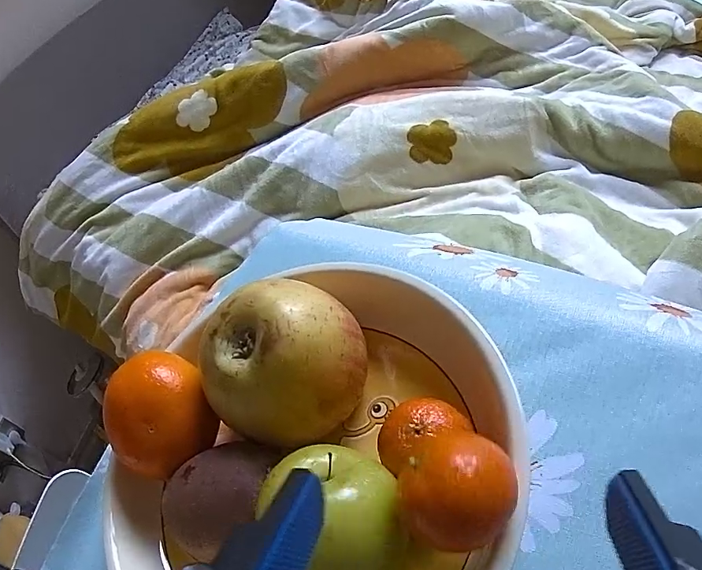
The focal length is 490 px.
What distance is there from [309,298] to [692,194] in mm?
468

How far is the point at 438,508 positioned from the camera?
0.12 metres

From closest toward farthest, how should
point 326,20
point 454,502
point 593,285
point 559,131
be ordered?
point 454,502, point 593,285, point 559,131, point 326,20

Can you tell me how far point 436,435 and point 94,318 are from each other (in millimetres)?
810

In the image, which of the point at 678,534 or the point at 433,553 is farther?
the point at 433,553

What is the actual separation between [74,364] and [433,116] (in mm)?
1101

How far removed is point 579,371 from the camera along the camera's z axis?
7.36 inches

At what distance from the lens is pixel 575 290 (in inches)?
8.63

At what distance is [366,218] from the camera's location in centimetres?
60.3

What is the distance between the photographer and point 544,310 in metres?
0.21

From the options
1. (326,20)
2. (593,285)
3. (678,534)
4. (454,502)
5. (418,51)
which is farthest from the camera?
(326,20)

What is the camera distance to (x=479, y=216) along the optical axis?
1.584 feet

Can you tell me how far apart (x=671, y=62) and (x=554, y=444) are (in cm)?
79.5

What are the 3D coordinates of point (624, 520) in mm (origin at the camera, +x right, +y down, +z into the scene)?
(57, 50, 82)

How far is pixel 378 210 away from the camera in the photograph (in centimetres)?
61.0

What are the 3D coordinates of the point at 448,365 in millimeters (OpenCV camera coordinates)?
(40, 33, 195)

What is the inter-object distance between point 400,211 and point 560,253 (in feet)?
0.76

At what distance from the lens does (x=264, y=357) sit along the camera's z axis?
175 millimetres

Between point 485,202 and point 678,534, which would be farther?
point 485,202

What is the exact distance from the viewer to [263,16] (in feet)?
4.26

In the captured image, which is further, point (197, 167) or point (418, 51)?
point (197, 167)

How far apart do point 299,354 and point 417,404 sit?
47 mm

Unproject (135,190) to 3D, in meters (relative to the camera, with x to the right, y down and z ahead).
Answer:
(-0.382, -0.173, 0.783)
